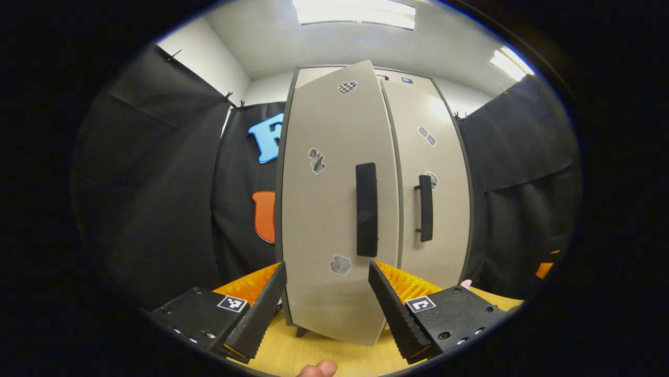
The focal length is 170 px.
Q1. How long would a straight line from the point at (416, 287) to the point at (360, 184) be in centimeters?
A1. Close to 23.4 centimetres.

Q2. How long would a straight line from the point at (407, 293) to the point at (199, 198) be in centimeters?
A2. Close to 100.6 centimetres.

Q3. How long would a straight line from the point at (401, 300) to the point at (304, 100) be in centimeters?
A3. Close to 50.3 centimetres.

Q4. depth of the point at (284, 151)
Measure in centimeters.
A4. About 40.2 centimetres.

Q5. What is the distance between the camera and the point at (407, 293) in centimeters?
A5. The camera is 8.5 centimetres from the point at (407, 293).

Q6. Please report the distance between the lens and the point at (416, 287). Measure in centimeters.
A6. The depth is 9.0 centimetres.

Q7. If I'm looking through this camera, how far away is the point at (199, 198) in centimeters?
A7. Estimated at 70.5 centimetres.

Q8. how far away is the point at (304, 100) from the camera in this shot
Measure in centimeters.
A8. 40.1 centimetres.

